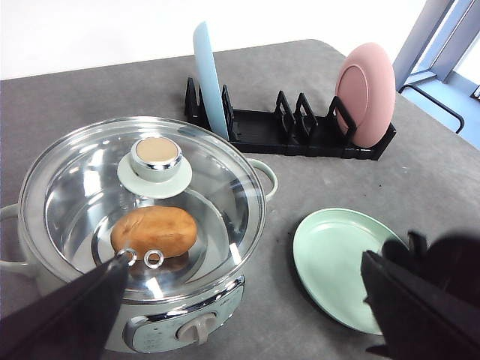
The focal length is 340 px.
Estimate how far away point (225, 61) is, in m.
0.90
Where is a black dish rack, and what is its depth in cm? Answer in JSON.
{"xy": [282, 131], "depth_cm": 70.3}
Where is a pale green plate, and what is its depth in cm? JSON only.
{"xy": [332, 238], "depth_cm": 55.2}
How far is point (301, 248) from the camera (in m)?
0.51
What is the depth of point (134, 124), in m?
0.42
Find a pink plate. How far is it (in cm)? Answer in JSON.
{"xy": [365, 84], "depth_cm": 61.5}
